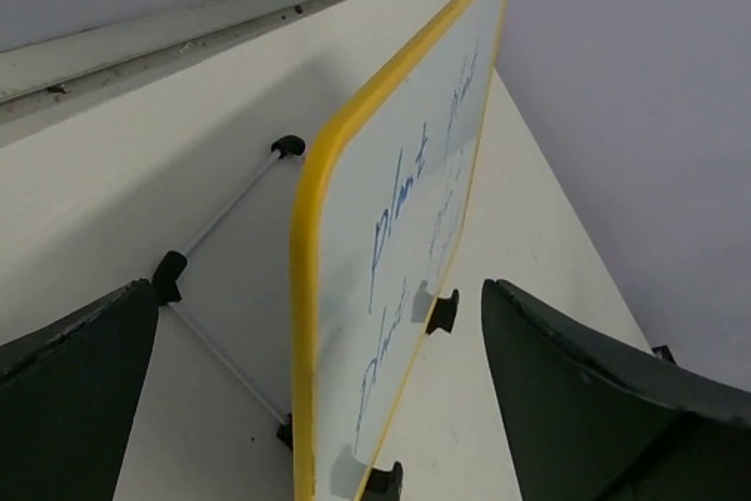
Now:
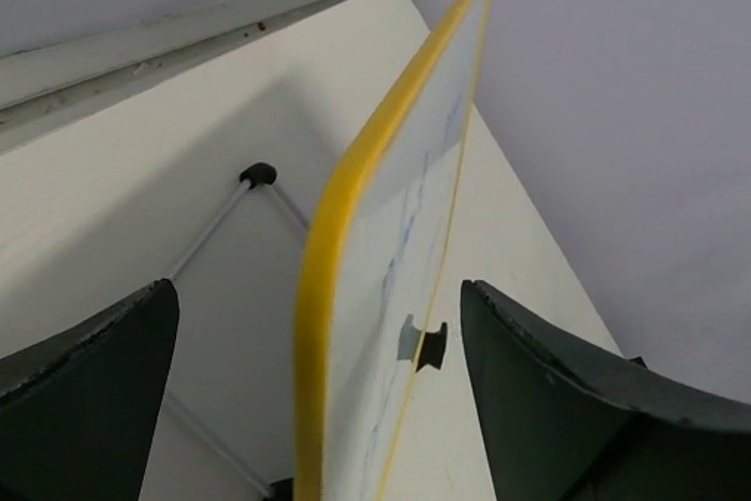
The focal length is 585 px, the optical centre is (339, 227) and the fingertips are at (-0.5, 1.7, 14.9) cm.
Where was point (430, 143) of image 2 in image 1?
[430, 115]
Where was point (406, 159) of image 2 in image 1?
[397, 127]
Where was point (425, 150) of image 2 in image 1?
[424, 121]
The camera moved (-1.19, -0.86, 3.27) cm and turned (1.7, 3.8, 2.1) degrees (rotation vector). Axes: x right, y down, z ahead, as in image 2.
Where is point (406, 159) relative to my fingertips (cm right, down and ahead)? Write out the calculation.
Same point in image 1: (397, 127)
Lens distortion: small
With the camera's turn undone = (397, 127) rotated by (-1.7, -3.8, -2.1) degrees = (354, 144)
Parallax in x = 354 - 406 = -52 px
Pixels from centre = 354 - 339 = 15 px
Depth = (focal length * move right - pixels from centre * move ahead) / parallax = (585 * (-1.19) - 15 * 3.27) / (-52) = (-696.15 - 49.05) / (-52) = -745.2 / (-52) = 14.3 cm
Right of the camera = (x - centre x) * depth / focal length = (406 - 339) * 14.3 / 585 = 1.6 cm
Down from the camera = (y - centre y) * depth / focal length = (159 - 227) * 14.3 / 585 = -1.7 cm
From the fingertips = (right, down, depth) - fingertips = (1.6, -1.7, 14.3) - (-0.5, 1.7, 14.9) = (2.1, -3.4, -0.6) cm
Would the fingertips close on that exact spot? no
